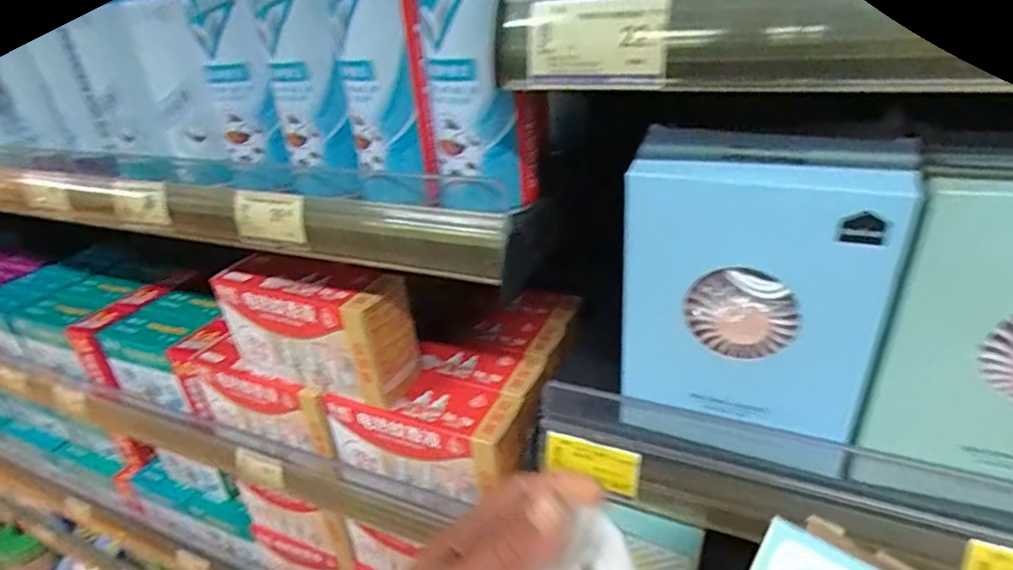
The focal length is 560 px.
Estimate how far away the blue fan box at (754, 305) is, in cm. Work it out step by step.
Opposite edges: (772, 134), (772, 429)
Actual size ≈ 17.3 cm
Size in pixels = 429 - 134 = 295 px
Depth = focal length · actual size / size in pixels = 560 · 17.3 / 295 = 32.8 cm
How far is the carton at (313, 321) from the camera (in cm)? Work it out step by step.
Opposite edges: (215, 298), (418, 345)
Actual size ≈ 19.6 cm
Size in pixels = √((418 - 215)² + (345 - 298)²) = 208 px
Depth = focal length · actual size / size in pixels = 560 · 19.6 / 208 = 52.8 cm
